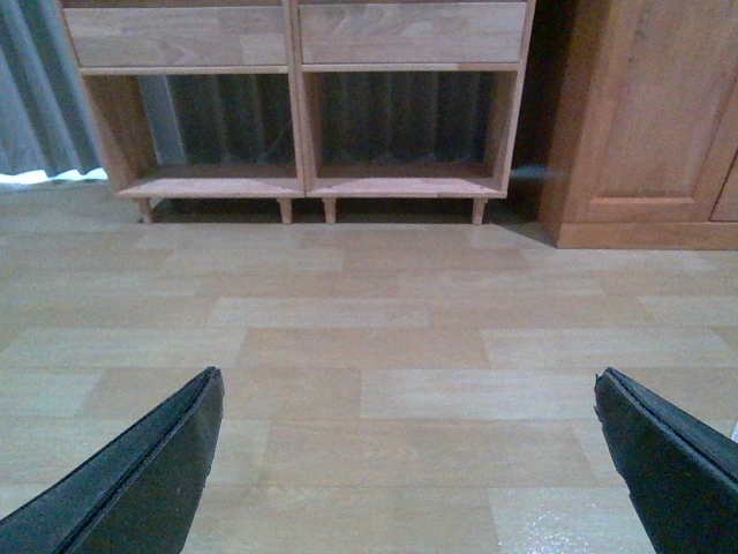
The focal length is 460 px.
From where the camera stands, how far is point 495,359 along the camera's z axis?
2.933ft

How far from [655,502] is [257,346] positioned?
0.89m

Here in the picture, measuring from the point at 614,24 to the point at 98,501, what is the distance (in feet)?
4.12

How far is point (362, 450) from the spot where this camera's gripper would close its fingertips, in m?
0.66

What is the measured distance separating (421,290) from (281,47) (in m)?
0.71

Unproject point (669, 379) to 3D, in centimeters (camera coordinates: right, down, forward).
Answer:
(55.6, 17.9, 84.2)

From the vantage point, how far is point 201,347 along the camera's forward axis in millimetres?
921

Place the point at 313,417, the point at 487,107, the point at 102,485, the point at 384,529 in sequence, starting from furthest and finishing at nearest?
the point at 487,107 > the point at 313,417 > the point at 384,529 > the point at 102,485

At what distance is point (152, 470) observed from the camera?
0.07 meters

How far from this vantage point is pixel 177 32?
1.15 meters

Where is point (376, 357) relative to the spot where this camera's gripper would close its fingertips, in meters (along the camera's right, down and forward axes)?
(0.006, 0.123, 0.801)

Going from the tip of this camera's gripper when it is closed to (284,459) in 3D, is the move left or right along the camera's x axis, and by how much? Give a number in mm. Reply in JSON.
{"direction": "left", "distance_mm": 138}

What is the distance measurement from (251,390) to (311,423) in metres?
0.14

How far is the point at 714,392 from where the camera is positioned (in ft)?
2.67

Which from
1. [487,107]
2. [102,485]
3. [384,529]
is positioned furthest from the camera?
[487,107]

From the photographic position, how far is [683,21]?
39.08 inches

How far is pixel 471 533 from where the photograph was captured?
0.60 m

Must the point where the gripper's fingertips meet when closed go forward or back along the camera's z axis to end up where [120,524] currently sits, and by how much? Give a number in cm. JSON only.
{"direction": "back", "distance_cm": 3.3}

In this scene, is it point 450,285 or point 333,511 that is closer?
point 333,511

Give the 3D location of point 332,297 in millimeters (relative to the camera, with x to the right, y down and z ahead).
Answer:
(-86, 34, 1079)

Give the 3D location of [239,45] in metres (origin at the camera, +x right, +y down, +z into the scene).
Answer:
(-0.331, -0.604, 1.162)

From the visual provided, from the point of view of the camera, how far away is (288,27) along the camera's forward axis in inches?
44.34

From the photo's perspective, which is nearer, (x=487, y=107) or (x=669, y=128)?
(x=669, y=128)

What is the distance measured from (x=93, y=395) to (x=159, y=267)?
46.4cm

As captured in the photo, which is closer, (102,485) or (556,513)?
(102,485)

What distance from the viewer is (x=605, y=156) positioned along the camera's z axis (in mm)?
1162

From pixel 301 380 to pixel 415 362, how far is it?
0.718 ft
